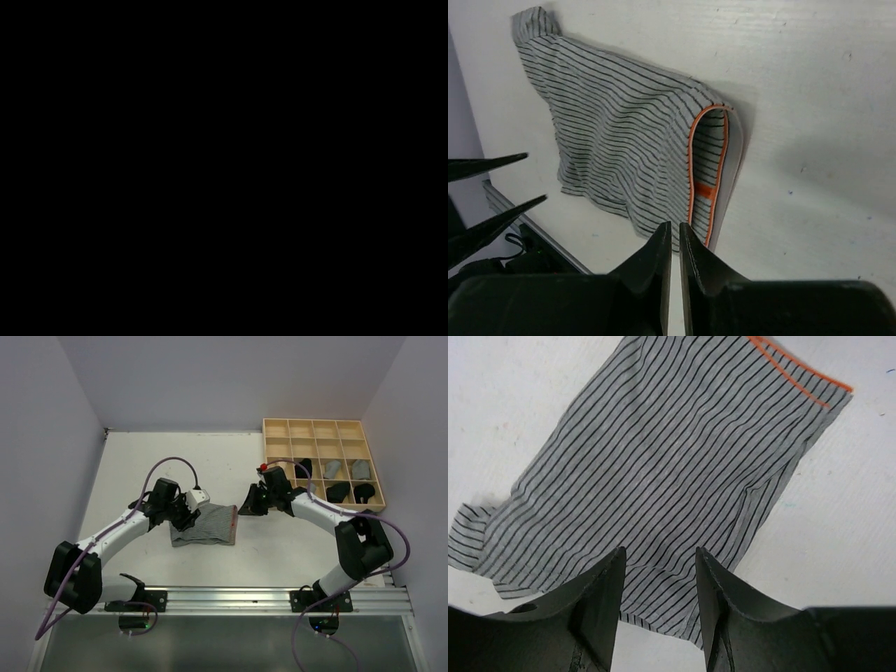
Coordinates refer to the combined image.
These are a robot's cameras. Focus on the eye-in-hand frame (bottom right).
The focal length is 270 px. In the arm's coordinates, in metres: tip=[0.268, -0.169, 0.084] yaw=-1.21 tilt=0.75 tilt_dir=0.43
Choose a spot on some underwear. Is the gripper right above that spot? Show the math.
Underwear: at (658, 455)
Spot straight below the gripper: (670, 530)
Offset right in the picture ≈ -0.009 m
Offset up in the picture ≈ 0.057 m
Picture right, in the arm's axes = (cos(yaw), sin(yaw)) = (cos(-1.21), sin(-1.21)) = (0.353, -0.936)
Picture up, in the arm's axes = (-sin(yaw), cos(yaw)) = (0.936, 0.353)
Move = offset right · picture right + offset up · picture up = -0.009 · (0.353, -0.936) + 0.057 · (0.936, 0.353) = (0.050, 0.029) m
Target = tip + move = (0.268, -0.169) + (0.050, 0.029) = (0.318, -0.140) m
Distance to move = √(0.050² + 0.029²) = 0.058 m
Lined up (within 0.02 m)? 0.058 ≥ 0.02, so no
